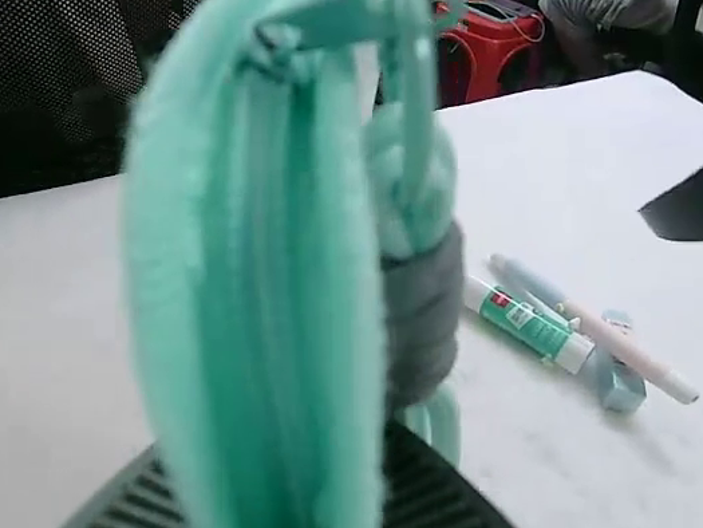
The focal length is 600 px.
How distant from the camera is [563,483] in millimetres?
247

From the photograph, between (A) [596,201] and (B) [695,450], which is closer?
(B) [695,450]

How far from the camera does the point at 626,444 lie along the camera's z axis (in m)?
0.26

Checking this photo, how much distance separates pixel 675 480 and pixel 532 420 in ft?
0.19

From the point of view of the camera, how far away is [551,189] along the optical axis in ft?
1.23

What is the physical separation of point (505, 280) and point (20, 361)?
0.24 meters

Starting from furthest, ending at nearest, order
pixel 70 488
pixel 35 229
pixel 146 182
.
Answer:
pixel 35 229
pixel 70 488
pixel 146 182

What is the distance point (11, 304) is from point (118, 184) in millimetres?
98

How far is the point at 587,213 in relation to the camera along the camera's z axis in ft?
1.18

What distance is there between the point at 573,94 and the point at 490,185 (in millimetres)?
137

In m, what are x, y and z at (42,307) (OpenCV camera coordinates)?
(-0.151, 0.021, 0.292)

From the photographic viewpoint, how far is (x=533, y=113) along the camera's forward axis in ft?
1.42

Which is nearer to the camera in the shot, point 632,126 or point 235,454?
point 235,454

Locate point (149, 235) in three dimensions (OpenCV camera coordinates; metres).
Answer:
(-0.039, -0.006, 0.115)

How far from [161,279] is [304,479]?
5.0cm

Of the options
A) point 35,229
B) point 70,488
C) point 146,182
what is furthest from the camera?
point 35,229

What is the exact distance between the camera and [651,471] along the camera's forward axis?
25.3cm

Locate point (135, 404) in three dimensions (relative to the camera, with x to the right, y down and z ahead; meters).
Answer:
(-0.093, 0.060, 0.259)

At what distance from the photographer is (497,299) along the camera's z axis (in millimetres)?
293

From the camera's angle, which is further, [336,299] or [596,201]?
[596,201]

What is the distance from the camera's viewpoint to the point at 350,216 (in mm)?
118

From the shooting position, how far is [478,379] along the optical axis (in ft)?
0.91

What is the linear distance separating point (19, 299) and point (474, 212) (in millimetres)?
248
